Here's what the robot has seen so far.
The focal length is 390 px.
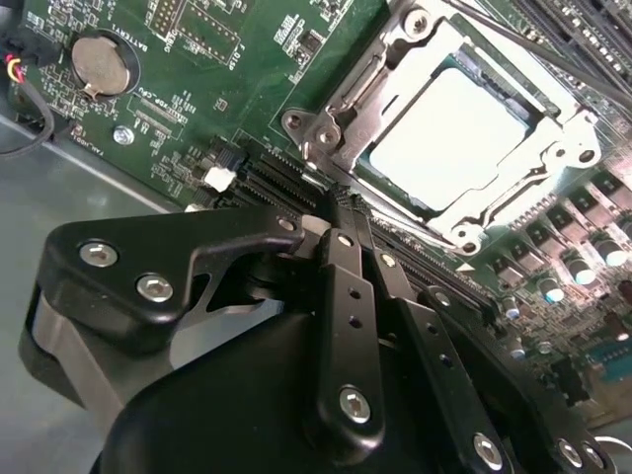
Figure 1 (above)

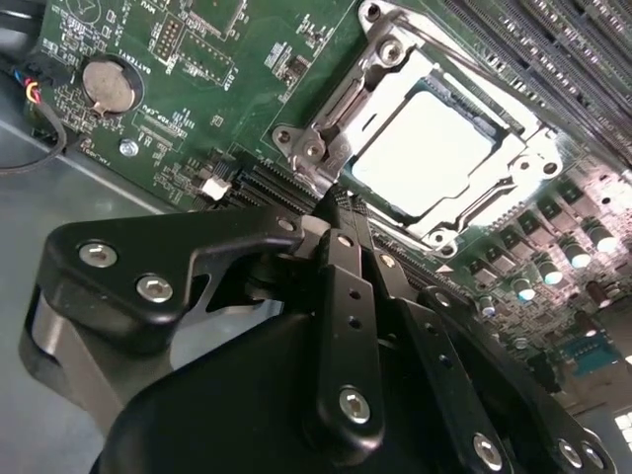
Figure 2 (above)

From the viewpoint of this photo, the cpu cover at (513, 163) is 15.3 cm away.
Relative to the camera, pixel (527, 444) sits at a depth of 8.0 cm.
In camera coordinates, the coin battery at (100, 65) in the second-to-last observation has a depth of 13.5 cm.
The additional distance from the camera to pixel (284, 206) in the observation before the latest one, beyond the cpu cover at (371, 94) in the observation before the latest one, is 3.5 cm.
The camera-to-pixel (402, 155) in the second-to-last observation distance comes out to 14.3 cm.
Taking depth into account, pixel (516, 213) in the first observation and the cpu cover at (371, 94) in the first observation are 8.1 cm apart.
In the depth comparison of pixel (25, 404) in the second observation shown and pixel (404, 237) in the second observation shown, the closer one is pixel (25, 404) in the second observation shown.
